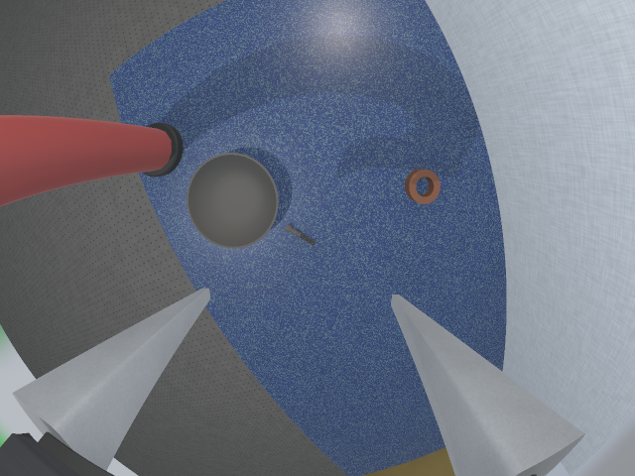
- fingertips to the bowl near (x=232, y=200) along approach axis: 10.5 in
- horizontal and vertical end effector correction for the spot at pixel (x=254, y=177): 3.4 in left, 2.4 in up
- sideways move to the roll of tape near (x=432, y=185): 7.5 in right
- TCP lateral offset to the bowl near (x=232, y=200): 4.9 in left
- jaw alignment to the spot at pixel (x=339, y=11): 1.7 in right, 13.6 in up
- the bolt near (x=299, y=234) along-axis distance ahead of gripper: 10.6 in
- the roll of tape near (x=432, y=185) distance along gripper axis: 10.8 in
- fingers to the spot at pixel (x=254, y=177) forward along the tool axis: 10.3 in
